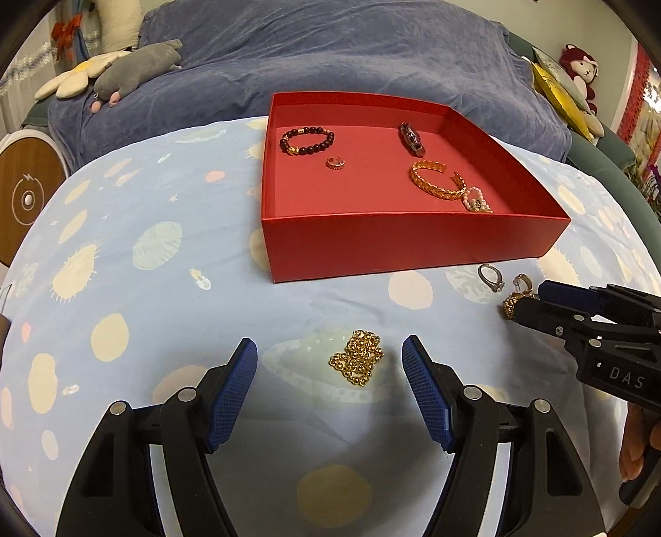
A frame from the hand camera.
The distance from the camera to the point at x=299, y=200 comes out to 20.0 cm.
The picture puts the point at x=150, y=381 at a depth of 10.8 cm.
distance from the point at x=192, y=321 to the point at x=367, y=76 is roughly 80.5 cm
Depth-wise, of the point at x=367, y=76 and the point at x=475, y=79, the nearer is the point at x=367, y=76.
From the look of it, the point at x=192, y=321 is 13.4 cm from the camera.
